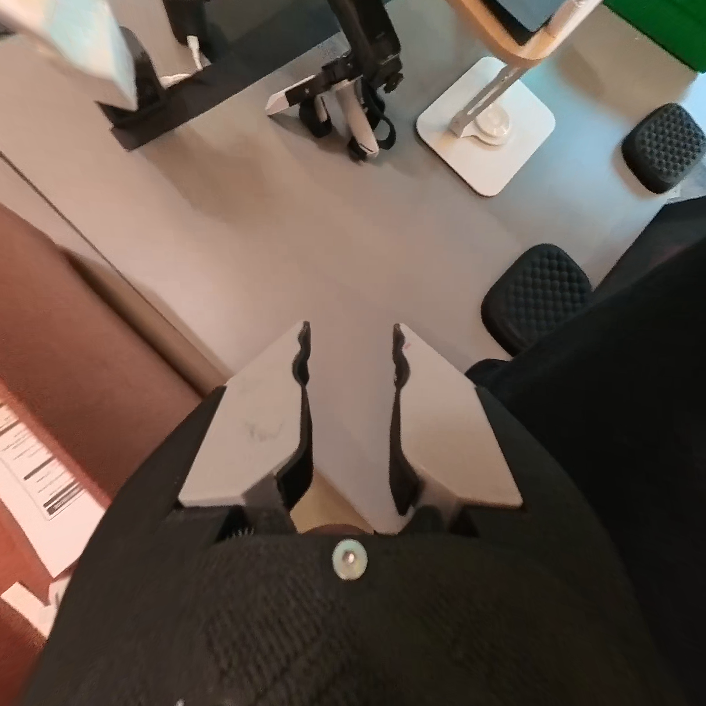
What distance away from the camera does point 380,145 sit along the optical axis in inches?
16.28

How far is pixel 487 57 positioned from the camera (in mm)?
494

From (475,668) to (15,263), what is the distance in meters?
0.321

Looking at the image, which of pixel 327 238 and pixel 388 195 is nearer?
pixel 327 238

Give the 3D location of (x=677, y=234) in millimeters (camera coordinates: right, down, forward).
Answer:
(511, -187, 466)

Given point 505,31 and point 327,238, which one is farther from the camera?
point 327,238

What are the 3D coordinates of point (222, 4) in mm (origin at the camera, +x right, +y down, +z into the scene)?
(-183, -489, 416)

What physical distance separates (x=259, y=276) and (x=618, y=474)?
0.389 m

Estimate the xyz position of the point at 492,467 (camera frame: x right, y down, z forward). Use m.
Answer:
(0.032, 0.027, 0.069)

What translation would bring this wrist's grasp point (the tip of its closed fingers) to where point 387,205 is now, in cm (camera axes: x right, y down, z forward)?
(5.0, -19.7, 27.4)

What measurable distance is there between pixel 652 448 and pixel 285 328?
0.343 meters

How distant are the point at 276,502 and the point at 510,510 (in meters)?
0.050

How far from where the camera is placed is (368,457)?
0.373 m

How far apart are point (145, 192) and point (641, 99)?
0.870 metres

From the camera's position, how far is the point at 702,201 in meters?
0.493

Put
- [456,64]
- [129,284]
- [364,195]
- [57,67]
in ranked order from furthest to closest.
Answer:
[456,64] > [364,195] > [129,284] > [57,67]

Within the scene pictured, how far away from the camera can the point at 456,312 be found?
1.396ft

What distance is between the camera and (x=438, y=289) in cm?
42.4

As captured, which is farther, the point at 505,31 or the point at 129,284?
the point at 129,284

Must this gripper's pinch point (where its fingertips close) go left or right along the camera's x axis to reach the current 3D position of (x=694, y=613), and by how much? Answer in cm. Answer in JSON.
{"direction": "right", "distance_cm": 16.5}

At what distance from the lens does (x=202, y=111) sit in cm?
38.9

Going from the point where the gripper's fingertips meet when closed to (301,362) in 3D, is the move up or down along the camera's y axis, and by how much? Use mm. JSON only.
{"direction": "down", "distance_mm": 18}

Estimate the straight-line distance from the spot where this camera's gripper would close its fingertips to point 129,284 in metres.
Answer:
0.352

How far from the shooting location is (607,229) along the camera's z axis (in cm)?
50.2

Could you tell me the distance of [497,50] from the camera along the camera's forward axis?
275 millimetres

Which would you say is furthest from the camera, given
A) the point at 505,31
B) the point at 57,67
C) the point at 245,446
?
the point at 505,31

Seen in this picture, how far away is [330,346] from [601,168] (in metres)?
0.576
